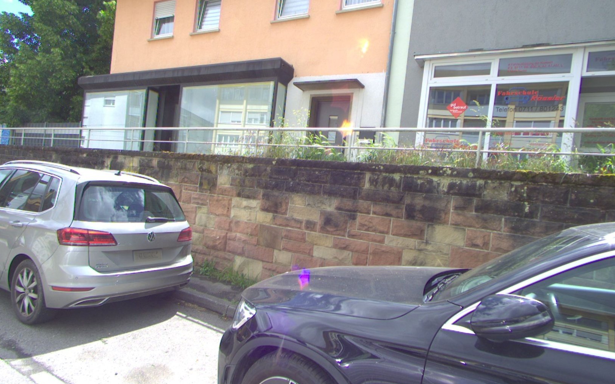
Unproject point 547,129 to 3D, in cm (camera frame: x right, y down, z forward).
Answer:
(244, -61, 383)

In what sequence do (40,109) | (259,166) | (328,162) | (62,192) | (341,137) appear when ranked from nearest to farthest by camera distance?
(62,192) → (328,162) → (259,166) → (341,137) → (40,109)

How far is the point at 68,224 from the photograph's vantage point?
140 inches

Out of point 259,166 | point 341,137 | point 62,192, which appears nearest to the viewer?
point 62,192

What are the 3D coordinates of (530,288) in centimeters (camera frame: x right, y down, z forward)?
(162, 68, 267)

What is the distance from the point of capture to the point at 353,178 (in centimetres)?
469

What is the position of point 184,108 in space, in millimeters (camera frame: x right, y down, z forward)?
(-3643, -2384, 11303)

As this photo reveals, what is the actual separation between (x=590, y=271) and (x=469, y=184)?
264cm

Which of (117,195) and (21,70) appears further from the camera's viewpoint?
(21,70)

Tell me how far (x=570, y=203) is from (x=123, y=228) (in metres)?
4.37

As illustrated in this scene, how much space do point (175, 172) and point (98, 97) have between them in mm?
9027

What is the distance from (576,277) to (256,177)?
4.45m

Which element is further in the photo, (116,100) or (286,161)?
(116,100)

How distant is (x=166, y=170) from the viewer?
6.61 metres

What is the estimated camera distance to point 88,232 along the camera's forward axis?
3601mm

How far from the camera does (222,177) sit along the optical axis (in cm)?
586

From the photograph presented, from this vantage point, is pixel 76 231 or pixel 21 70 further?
pixel 21 70

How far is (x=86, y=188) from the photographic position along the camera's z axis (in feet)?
12.4

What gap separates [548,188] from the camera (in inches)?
142

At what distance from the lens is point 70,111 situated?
16310 mm

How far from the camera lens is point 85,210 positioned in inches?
144

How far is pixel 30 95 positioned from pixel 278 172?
13586 mm

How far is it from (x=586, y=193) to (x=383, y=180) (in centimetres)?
196
